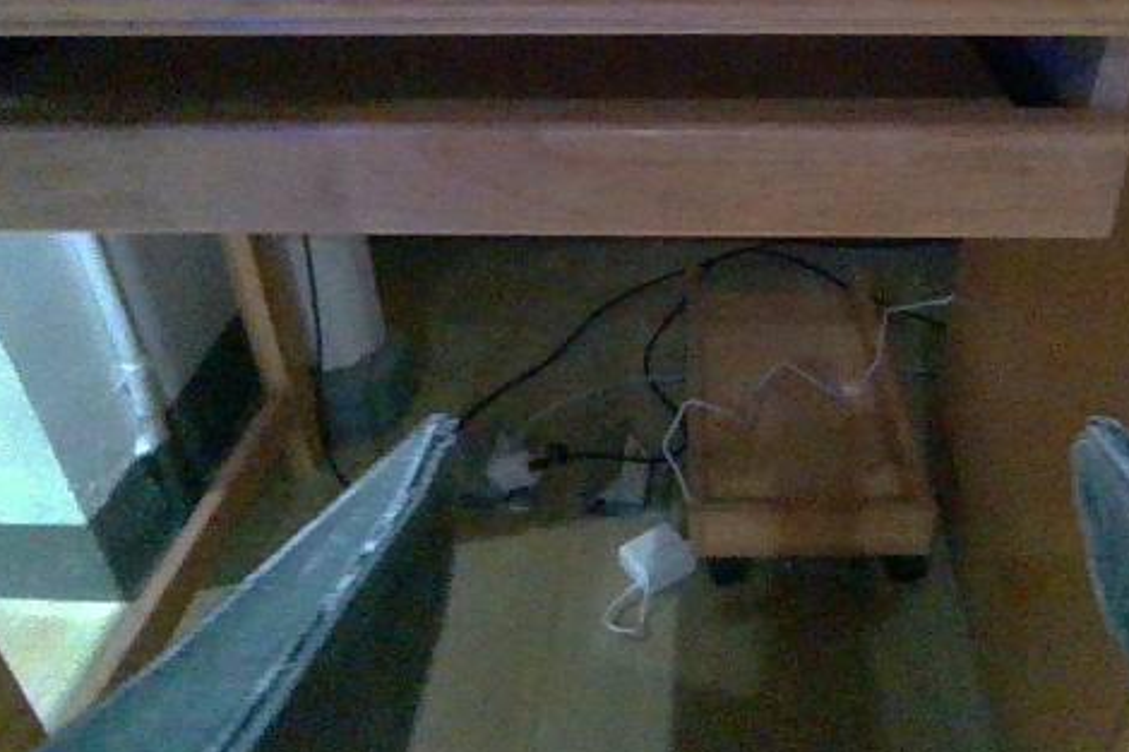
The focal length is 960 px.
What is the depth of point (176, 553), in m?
0.940
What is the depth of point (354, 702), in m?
0.077
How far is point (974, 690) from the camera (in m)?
0.900
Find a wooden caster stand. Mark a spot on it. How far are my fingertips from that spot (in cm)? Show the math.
Where the fingertips would meet: at (758, 454), depth ≈ 10.0 cm
Wooden caster stand: at (808, 474), depth ≈ 97.6 cm
Ahead = object depth − fingertip depth = 97.6 − 10.0 = 87.6 cm
Right of the fingertips ≈ 12.0 cm
Down from the fingertips ≈ 21.7 cm
Total distance = √(ahead² + right² + down²) = √(87.6² + 12.0² + 21.7²) = 91.0 cm
